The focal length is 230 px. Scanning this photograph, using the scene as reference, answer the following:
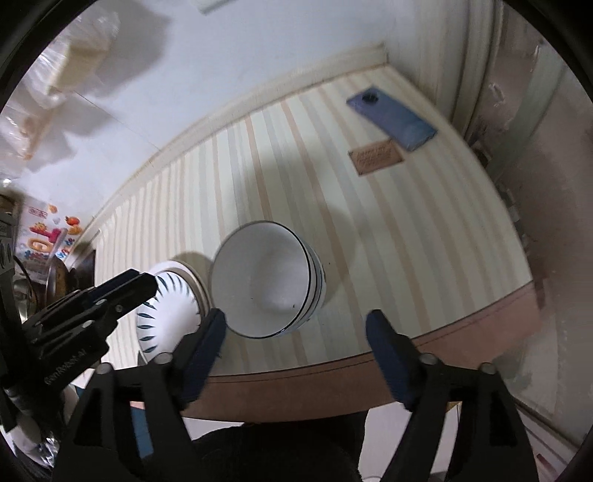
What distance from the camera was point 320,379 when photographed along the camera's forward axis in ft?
0.829

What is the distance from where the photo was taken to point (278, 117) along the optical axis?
36.6 centimetres

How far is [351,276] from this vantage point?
0.268 metres

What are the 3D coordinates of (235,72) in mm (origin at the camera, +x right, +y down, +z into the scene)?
(-105, -320, 306)

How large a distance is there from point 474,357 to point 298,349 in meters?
0.226

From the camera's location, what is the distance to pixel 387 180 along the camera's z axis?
275 millimetres

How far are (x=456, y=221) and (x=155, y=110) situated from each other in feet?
1.747

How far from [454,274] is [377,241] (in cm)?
10.7

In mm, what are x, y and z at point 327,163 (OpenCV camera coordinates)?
(48, -126, 311)

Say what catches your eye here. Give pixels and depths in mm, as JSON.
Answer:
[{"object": "blue-grey smartphone", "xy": [390, 121], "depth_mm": 285}]

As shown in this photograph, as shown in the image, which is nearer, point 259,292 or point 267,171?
point 259,292

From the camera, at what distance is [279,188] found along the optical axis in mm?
329

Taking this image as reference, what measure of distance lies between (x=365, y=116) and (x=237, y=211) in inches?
10.06

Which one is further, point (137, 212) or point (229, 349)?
point (137, 212)

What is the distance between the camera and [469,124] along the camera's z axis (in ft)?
0.964

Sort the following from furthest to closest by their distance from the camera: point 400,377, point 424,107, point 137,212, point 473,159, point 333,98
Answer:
point 137,212 > point 333,98 > point 424,107 > point 473,159 > point 400,377

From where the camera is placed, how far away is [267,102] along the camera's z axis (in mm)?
378

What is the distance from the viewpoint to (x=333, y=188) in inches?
11.80
